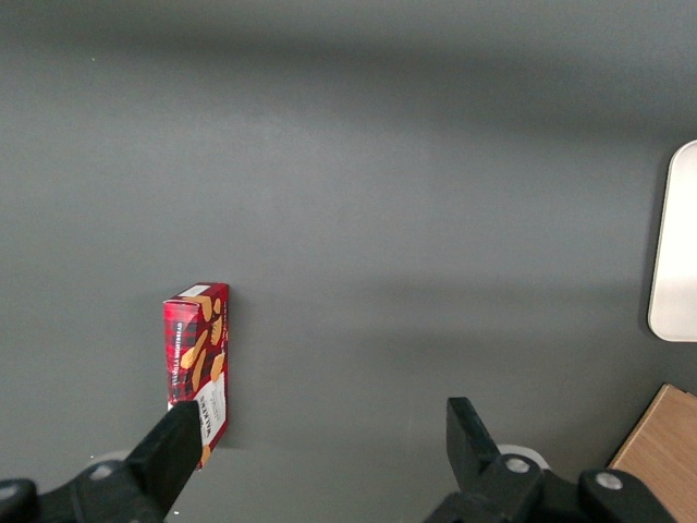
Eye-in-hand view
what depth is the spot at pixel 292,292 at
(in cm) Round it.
54
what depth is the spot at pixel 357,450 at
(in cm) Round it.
57
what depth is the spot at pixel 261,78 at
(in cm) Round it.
50
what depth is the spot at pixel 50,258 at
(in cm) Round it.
53
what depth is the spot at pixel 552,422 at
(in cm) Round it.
57
